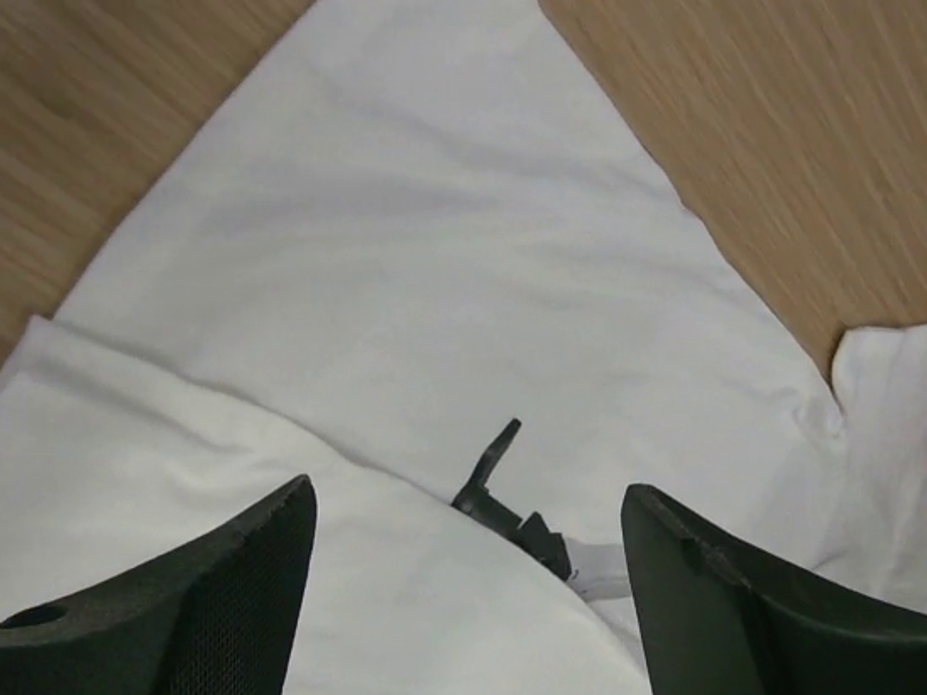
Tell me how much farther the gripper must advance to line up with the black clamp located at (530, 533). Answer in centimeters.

Roughly 10.2 centimeters.

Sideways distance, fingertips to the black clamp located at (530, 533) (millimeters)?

About 27 millimeters to the right, I think.

